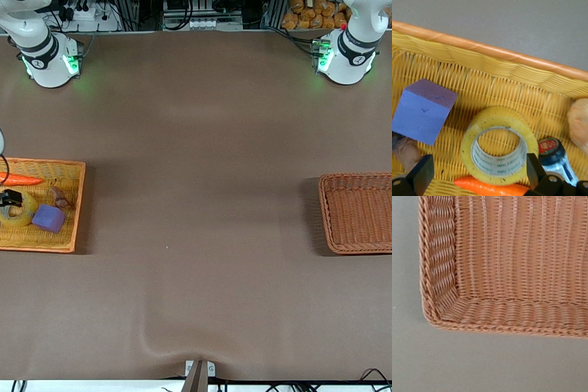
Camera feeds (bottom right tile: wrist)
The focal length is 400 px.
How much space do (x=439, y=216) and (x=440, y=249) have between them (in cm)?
4.8

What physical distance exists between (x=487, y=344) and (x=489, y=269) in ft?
0.41

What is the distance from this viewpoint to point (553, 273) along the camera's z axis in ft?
2.02

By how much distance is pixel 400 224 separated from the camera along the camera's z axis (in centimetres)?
64.0

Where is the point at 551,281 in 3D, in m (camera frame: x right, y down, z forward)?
(0.098, -0.020, 0.620)

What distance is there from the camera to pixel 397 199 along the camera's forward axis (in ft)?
2.07

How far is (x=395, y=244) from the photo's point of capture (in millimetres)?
649

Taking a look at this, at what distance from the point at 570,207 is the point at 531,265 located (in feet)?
0.35

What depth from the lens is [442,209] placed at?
0.60 m

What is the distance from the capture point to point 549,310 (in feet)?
2.00

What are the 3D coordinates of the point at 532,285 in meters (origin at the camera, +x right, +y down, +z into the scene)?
(0.068, -0.014, 0.627)

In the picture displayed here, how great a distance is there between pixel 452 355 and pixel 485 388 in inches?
3.06

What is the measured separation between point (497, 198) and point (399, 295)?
223mm

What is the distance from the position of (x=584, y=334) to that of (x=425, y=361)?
0.903 feet

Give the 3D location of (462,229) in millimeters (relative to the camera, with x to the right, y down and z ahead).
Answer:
(-42, -101, 624)

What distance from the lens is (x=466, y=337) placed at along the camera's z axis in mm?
665

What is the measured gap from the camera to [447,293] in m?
0.63

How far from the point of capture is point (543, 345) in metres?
0.65
